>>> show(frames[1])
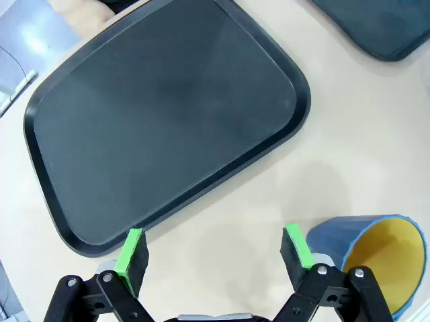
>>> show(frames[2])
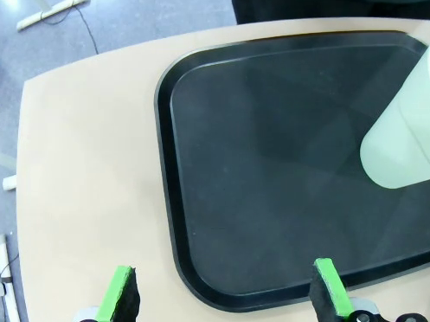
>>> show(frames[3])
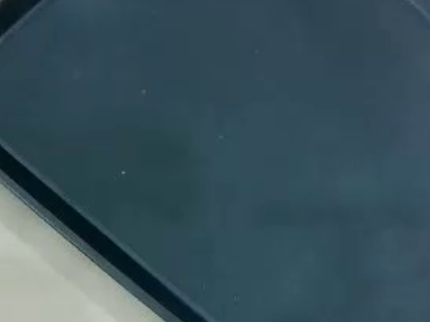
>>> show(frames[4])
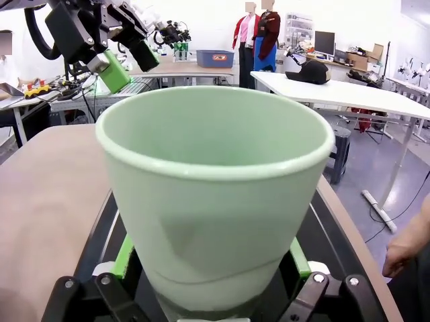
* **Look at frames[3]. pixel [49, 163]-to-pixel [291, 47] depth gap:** 0.05 m
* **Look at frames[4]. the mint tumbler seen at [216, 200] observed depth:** 0.06 m
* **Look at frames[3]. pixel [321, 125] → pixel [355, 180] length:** 0.03 m
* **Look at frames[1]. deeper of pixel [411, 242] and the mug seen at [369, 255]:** the mug seen at [369, 255]
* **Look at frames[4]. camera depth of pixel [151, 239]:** 0.07 m
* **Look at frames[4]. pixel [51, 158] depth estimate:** 0.38 m
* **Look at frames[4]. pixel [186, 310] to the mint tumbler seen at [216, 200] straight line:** 0.07 m
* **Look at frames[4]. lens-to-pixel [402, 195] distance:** 1.73 m
